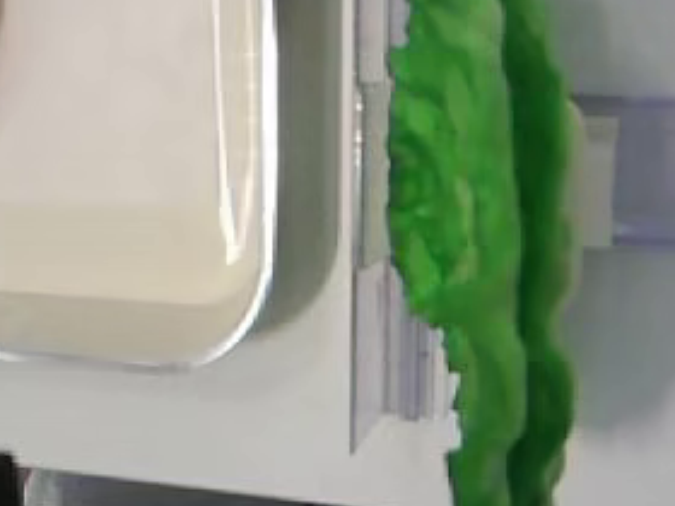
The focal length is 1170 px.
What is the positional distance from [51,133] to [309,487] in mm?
109

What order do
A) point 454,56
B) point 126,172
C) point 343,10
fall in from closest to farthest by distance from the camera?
point 454,56 < point 343,10 < point 126,172

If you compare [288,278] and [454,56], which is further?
[288,278]

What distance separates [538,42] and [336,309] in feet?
0.403

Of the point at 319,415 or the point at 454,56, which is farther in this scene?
the point at 319,415

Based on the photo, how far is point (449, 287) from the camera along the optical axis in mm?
149

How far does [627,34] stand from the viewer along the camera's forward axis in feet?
0.826

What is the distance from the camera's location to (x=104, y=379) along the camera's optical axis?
1.000 feet

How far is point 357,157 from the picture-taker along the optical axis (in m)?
0.273

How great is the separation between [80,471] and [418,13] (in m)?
0.195

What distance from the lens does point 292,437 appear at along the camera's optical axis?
11.52 inches

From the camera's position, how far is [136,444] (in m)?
0.306

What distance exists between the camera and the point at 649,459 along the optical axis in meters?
0.266

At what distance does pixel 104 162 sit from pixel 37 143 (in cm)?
1.9

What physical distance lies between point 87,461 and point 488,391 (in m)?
0.186

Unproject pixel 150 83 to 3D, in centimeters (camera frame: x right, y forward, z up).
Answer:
(-4.5, 28.6, 4.1)

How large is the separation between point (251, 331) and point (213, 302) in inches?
0.47

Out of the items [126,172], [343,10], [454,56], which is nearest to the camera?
[454,56]

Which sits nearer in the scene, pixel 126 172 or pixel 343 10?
pixel 343 10

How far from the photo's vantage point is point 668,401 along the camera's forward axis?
263 millimetres

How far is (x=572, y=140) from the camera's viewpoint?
6.83 inches

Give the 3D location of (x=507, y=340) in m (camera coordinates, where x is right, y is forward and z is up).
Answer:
(0.022, 0.148, -0.011)

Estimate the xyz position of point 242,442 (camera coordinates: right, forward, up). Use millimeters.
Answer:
(-24, 297, -48)
